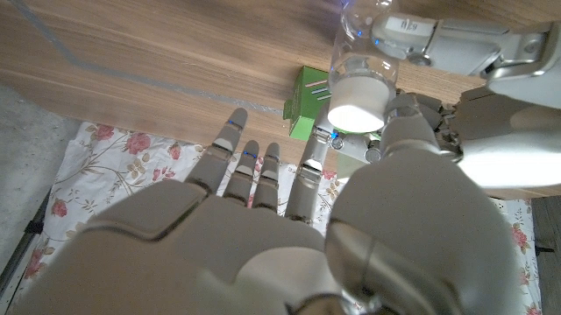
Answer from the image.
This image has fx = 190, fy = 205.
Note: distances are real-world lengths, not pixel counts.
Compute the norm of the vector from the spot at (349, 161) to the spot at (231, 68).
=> Roughly 20.9cm.
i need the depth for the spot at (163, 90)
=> That's 35.2cm.
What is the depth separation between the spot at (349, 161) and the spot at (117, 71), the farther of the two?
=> The spot at (117, 71) is 5.6cm farther back.
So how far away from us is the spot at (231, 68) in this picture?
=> Roughly 28.6cm from the viewpoint.
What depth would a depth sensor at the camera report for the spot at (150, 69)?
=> I'd say 30.7cm.
